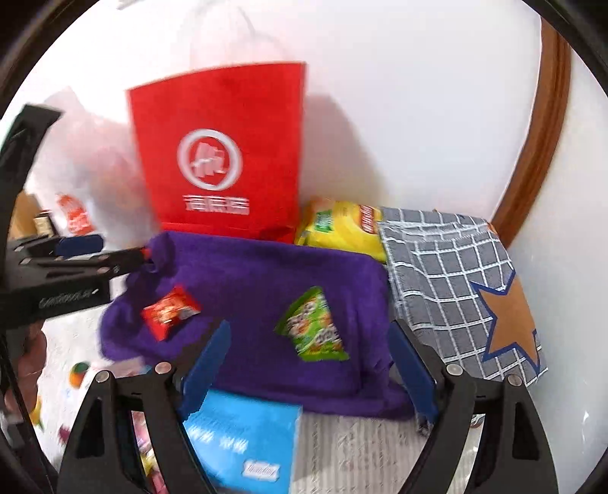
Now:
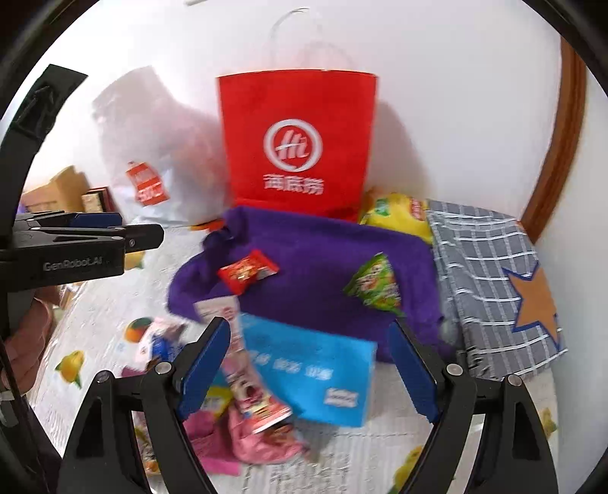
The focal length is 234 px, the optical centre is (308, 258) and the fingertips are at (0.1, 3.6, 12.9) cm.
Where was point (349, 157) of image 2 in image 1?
[276, 167]
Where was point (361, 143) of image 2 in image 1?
[289, 149]
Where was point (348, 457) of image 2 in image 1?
out of view
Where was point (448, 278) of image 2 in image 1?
[403, 308]
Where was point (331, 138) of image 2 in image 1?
[251, 147]
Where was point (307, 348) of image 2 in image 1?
[221, 416]
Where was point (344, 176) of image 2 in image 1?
[272, 190]
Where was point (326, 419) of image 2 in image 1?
[247, 489]
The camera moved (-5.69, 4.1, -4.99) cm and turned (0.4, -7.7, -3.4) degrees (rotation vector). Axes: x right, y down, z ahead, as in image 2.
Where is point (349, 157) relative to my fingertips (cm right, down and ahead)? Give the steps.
Match in image 1: (276, 167)
Lens distortion: too large to triangulate
Estimated depth ≈ 30.9 cm
Right of the camera ≈ 5.9 cm
Down from the camera ≈ -14.5 cm
From the fingertips = (right, down, depth) − fingertips = (5.9, -14.5, 30.9) − (0.1, 3.6, 12.9) = (5.8, -18.1, 18.0) cm
Between the fingers? no
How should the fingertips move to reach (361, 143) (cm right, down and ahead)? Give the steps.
Match in image 1: (289, 149)
Lens distortion: too large to triangulate
Estimated depth ≈ 28.9 cm
Right of the camera ≈ 7.3 cm
Down from the camera ≈ -15.9 cm
From the fingertips = (right, down, depth) − fingertips = (7.3, -15.9, 28.9) − (0.1, 3.6, 12.9) = (7.2, -19.5, 16.0) cm
Between the fingers? no
